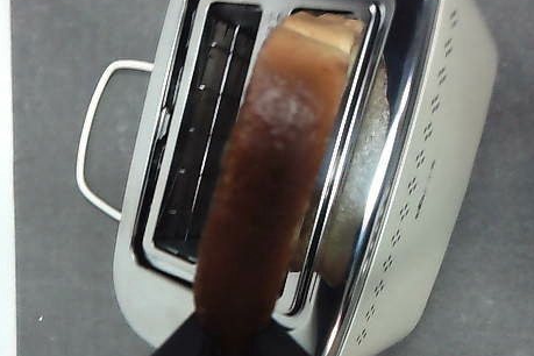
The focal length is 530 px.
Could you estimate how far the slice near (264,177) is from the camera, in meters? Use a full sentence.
The range from the camera to the slice near (264,177) is 0.093 meters.
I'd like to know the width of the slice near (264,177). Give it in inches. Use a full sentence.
The real width of the slice near (264,177) is roughly 0.7 inches.
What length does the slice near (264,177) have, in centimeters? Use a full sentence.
Tip to tip, the slice near (264,177) measures about 6.6 centimeters.
